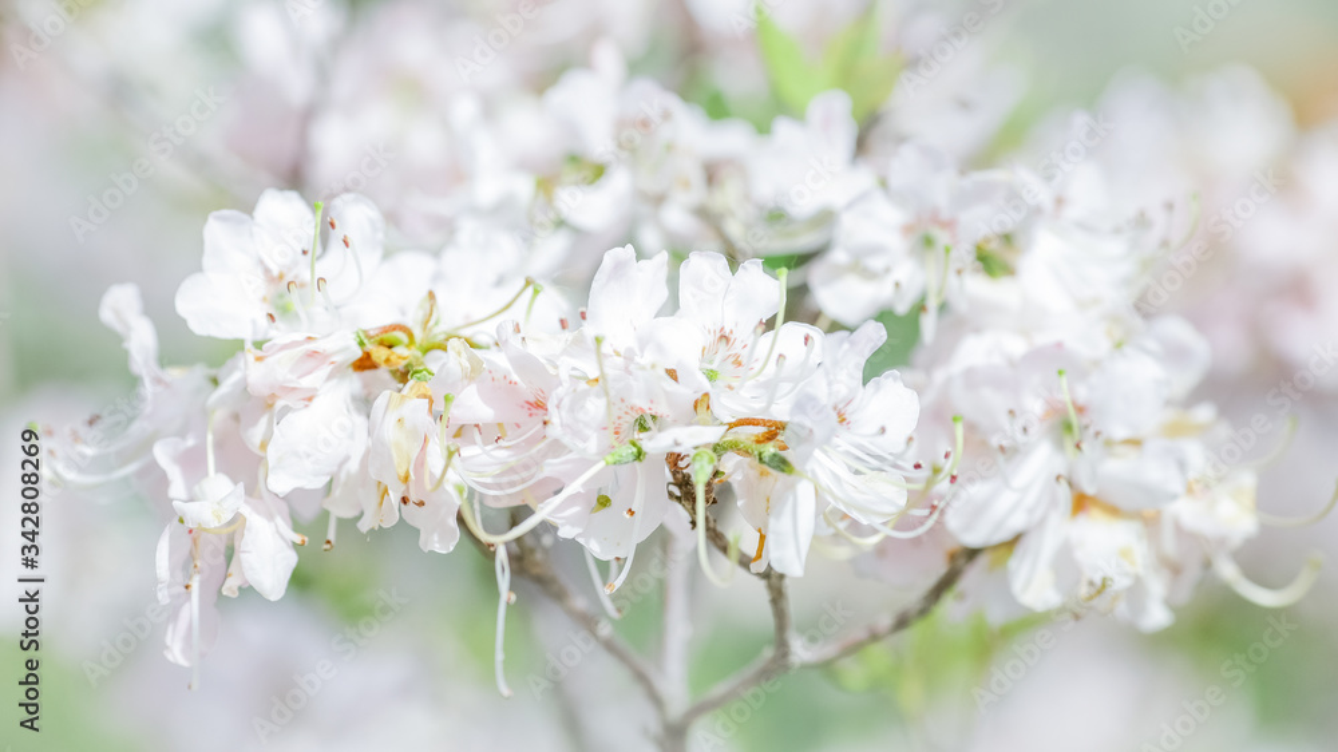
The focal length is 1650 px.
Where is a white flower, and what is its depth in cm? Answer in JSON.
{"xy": [278, 268], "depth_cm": 29.7}
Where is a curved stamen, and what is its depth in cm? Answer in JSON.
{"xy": [502, 605], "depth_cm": 28.7}
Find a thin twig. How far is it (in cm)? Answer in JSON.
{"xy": [898, 617], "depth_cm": 32.0}
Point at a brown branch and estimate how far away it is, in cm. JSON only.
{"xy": [577, 613], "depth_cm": 32.6}
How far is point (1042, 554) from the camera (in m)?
0.314
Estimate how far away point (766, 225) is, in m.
0.348
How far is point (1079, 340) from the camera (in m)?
0.317
